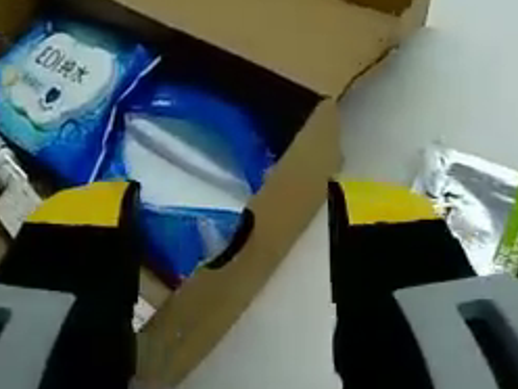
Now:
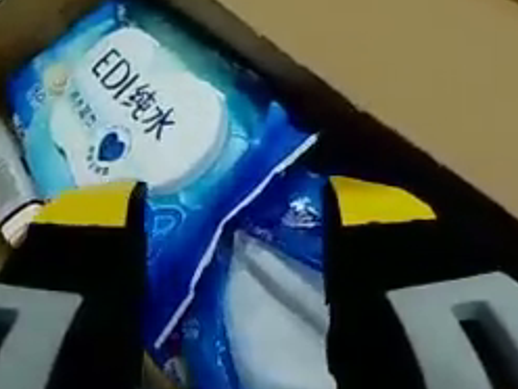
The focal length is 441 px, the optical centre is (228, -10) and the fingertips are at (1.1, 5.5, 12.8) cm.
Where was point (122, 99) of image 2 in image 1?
[56, 69]
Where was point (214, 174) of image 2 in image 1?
[109, 90]
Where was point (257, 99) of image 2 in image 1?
[130, 47]
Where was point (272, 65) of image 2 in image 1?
[136, 25]
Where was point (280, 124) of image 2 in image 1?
[142, 55]
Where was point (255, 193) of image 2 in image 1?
[130, 89]
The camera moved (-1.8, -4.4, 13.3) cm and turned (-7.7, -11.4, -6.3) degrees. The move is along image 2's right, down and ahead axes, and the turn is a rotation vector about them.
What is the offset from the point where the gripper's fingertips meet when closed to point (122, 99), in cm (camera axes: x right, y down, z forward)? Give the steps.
Match in image 1: (56, 69)
Lens distortion: significant, but it mostly cancels in the depth
Corrected for the turn = (56, 69) rotated by (7.7, 11.4, 6.3) degrees = (148, -7)
Shift in y = -7 − 99 = -106 px
Pixels from centre = -7 − (-10) = 3 px
Depth = (focal length × move down − pixels from centre × move ahead) / shift = (441 × (-4.4) − 3 × 13.3) / (-106) = (-1940.4 − 39.9) / (-106) = -1980.3 / (-106) = 18.7 cm
Right of the camera ≈ -4.7 cm
Down from the camera ≈ 4.8 cm
From the fingertips = (right, down, depth) − fingertips = (-4.7, 4.8, 18.7) − (1.1, 5.5, 12.8) = (-5.8, -0.7, 5.9) cm
Would the fingertips close on that exact spot? no
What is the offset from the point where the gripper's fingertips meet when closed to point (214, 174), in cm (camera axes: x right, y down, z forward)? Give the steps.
Match in image 1: (109, 90)
Lens distortion: significant, but it mostly cancels in the depth
Corrected for the turn = (109, 90) rotated by (7.7, 11.4, 6.3) degrees = (194, 19)
Shift in y = 19 − 174 = -155 px
Pixels from centre = 19 − (-10) = 29 px
Depth = (focal length × move down − pixels from centre × move ahead) / shift = (441 × (-4.4) − 29 × 13.3) / (-155) = (-1940.4 − 385.7) / (-155) = -2326.1 / (-155) = 15.0 cm
Right of the camera ≈ -0.5 cm
Down from the camera ≈ 6.7 cm
From the fingertips = (right, down, depth) − fingertips = (-0.5, 6.7, 15.0) − (1.1, 5.5, 12.8) = (-1.6, 1.2, 2.2) cm
Would the fingertips close on that exact spot? no
